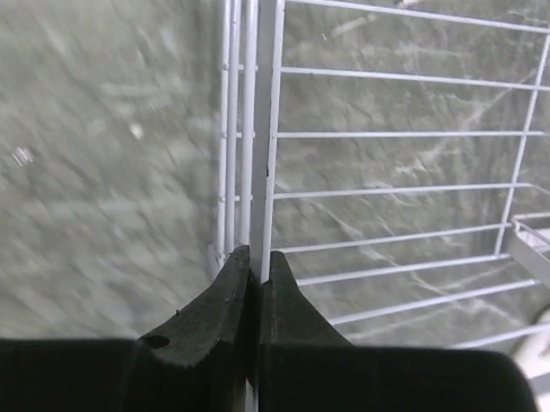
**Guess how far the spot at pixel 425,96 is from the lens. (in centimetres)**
26.1 centimeters.

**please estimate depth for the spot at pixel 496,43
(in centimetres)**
26.9 centimeters.

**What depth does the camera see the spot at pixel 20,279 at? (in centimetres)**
20.4 centimeters.

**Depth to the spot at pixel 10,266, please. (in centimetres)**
20.1 centimeters.

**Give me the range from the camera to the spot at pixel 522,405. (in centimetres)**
3.1 centimeters.

